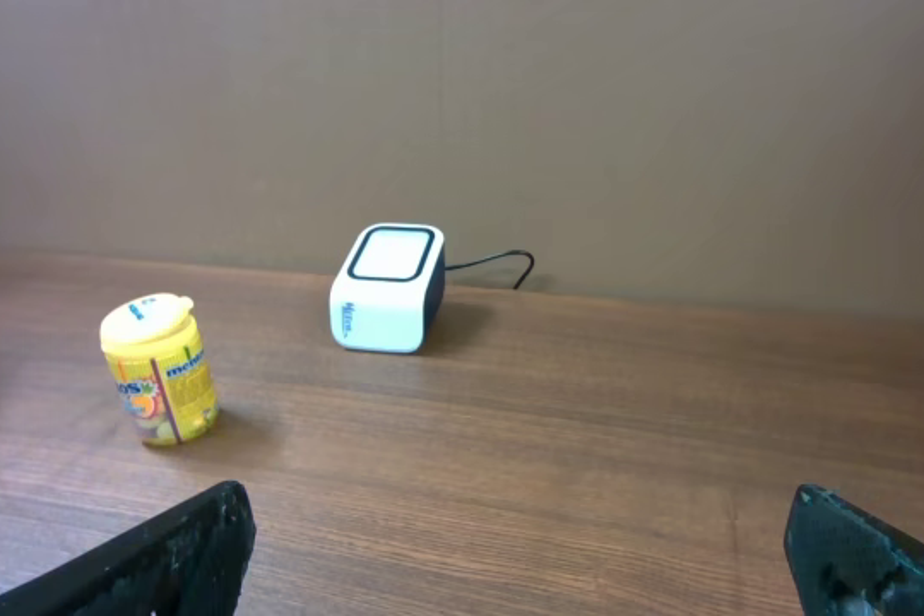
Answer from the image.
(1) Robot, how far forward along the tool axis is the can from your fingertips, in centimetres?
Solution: 24.7 cm
